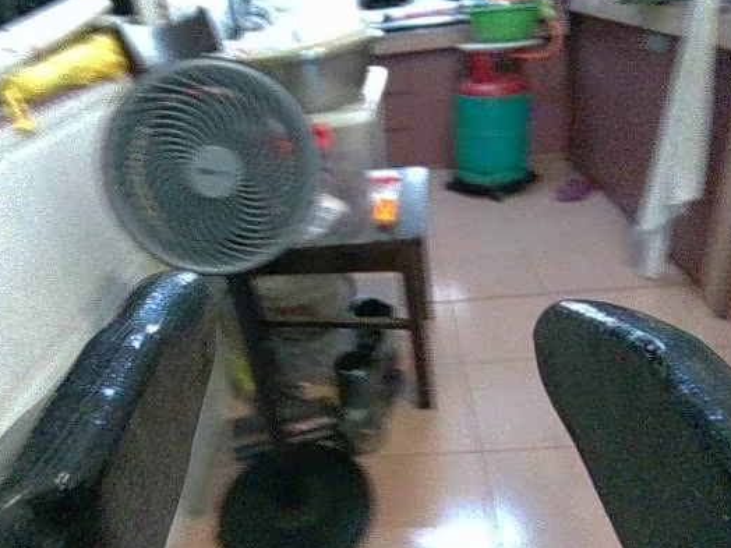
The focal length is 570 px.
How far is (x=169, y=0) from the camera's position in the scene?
1.108 metres

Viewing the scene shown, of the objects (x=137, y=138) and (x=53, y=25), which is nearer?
(x=137, y=138)

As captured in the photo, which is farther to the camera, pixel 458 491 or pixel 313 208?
pixel 458 491

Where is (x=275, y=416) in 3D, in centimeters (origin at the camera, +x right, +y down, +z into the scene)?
(-16.1, 25.4, 101.2)

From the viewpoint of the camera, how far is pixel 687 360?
0.072m

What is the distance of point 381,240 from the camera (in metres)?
1.013

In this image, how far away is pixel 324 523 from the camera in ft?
3.269

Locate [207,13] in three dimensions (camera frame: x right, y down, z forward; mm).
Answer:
(-344, -566, 1217)

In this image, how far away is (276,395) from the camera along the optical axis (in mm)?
998

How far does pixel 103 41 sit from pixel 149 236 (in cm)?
42.4

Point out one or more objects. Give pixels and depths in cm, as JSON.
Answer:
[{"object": "dark low side table", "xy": [350, 234], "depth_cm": 101.8}]

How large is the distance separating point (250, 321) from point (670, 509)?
890mm

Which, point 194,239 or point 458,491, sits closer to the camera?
point 194,239

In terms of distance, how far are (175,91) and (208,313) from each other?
0.613 metres

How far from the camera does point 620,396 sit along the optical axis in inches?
3.15

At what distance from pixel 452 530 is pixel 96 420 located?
1.038 meters

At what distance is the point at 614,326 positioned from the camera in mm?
84

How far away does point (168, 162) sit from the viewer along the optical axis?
0.653 m
